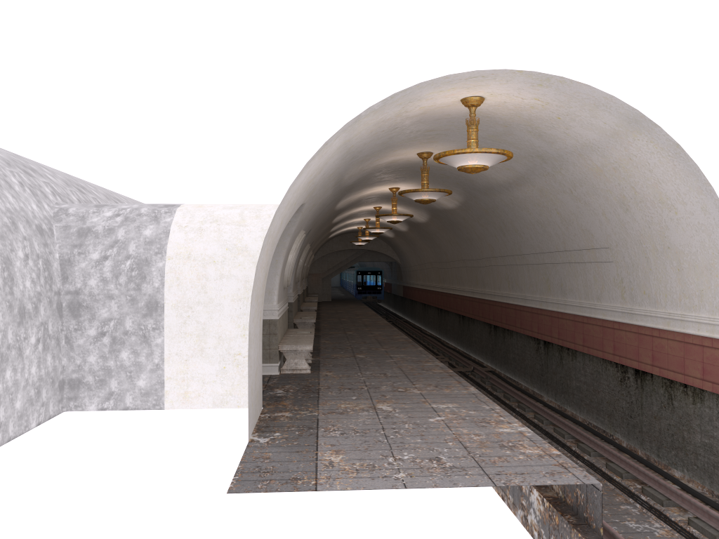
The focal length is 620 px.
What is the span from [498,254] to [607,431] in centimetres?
648

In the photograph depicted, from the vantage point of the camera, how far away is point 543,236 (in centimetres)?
1263

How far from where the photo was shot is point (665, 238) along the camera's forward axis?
8365 millimetres

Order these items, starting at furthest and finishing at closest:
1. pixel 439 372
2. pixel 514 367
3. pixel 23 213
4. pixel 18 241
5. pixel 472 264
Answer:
pixel 472 264 → pixel 514 367 → pixel 439 372 → pixel 23 213 → pixel 18 241

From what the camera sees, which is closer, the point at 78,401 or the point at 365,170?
the point at 78,401

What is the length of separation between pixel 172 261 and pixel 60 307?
1.52 m

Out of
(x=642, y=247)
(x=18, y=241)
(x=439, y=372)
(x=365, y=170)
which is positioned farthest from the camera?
(x=365, y=170)

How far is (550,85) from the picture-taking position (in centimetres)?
719

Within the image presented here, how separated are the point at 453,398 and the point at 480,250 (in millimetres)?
9492

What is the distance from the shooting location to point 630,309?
965 cm

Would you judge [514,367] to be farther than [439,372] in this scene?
Yes

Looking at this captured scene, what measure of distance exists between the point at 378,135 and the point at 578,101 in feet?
9.13

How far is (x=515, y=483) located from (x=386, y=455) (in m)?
1.35

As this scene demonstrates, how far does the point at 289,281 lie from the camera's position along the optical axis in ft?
42.1

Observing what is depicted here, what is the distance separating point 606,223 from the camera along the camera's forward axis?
9.77m

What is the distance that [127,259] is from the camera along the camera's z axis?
8264mm

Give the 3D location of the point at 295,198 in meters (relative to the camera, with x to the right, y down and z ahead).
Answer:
(-0.82, -0.90, 7.90)

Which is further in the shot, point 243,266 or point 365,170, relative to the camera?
point 365,170

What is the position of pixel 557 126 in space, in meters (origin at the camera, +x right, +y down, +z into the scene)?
(2.67, -1.93, 8.42)

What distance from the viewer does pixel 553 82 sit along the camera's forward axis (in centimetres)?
706

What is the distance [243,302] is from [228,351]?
0.67 metres

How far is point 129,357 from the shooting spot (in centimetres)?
816

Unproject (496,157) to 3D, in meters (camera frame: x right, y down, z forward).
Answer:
(1.69, -1.39, 7.70)
